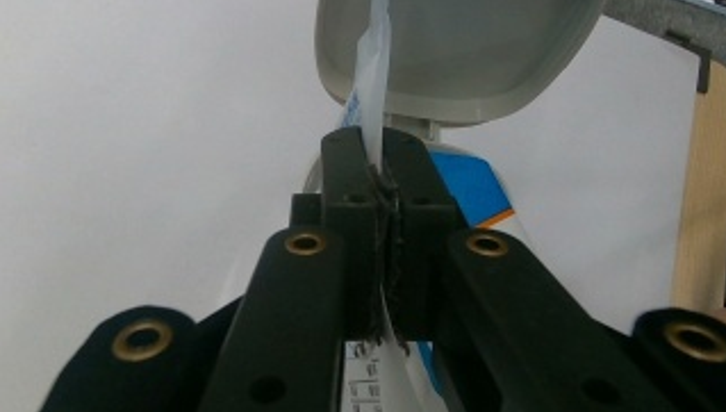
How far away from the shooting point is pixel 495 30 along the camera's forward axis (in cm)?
14.4

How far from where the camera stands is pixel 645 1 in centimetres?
129.0

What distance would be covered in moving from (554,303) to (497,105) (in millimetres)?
115

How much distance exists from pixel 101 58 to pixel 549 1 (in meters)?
0.261

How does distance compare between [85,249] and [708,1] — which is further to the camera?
[708,1]

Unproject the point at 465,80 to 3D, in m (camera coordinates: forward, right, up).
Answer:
(0.164, 0.034, 0.042)

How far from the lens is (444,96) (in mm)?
171

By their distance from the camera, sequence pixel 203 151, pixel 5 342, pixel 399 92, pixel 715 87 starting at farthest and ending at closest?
pixel 715 87, pixel 203 151, pixel 5 342, pixel 399 92

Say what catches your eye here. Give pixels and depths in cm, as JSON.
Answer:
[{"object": "cap", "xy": [488, 12], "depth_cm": 13.8}]

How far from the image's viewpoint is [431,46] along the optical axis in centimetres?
15.1

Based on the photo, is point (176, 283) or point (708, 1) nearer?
point (176, 283)

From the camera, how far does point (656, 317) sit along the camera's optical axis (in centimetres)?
6.8

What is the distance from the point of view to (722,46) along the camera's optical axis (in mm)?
1283

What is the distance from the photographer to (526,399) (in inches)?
2.18

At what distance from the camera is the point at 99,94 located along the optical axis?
0.905 feet

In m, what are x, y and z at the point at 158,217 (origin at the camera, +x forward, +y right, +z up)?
(0.253, -0.107, -0.006)

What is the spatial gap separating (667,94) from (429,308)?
328 millimetres

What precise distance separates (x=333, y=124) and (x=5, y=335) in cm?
19.7
